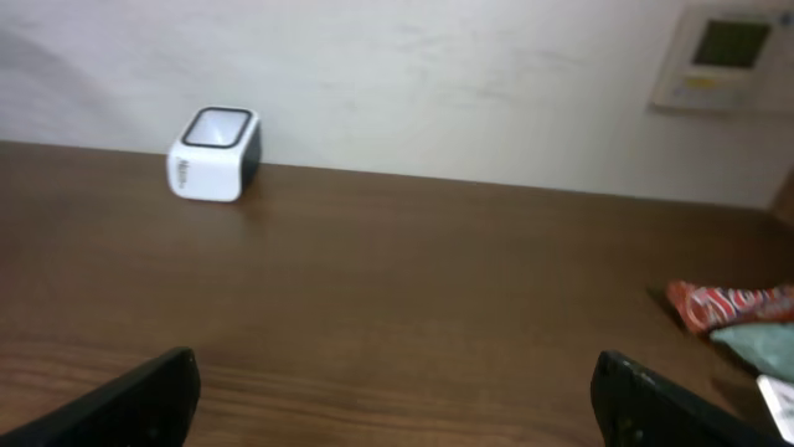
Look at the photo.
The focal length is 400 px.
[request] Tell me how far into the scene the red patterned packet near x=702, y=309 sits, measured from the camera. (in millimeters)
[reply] 355 mm
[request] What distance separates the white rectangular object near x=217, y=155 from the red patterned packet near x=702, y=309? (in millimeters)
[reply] 536 mm
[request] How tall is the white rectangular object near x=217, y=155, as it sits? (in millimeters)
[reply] 82 mm
